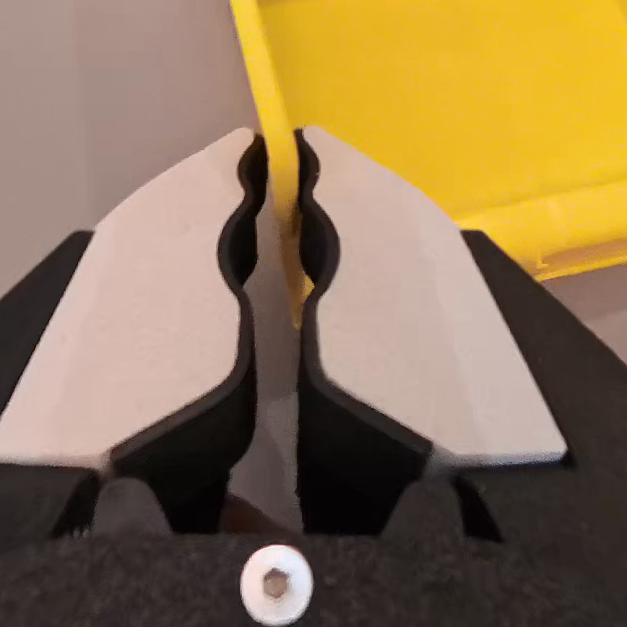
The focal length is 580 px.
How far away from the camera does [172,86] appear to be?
20.1 cm

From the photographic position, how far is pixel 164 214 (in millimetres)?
95

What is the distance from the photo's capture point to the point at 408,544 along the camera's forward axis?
0.059 meters

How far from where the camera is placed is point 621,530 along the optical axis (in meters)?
0.064

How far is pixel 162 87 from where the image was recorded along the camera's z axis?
0.200 m
